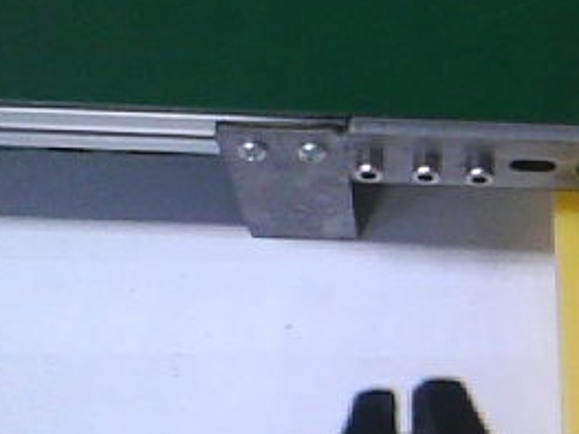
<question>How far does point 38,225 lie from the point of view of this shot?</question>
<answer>Somewhere near 36 cm.</answer>
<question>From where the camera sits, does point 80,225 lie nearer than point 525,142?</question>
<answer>Nope.</answer>
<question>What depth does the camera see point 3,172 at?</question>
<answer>The depth is 37 cm.</answer>
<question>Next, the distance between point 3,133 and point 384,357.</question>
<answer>That's roughly 13 cm.</answer>
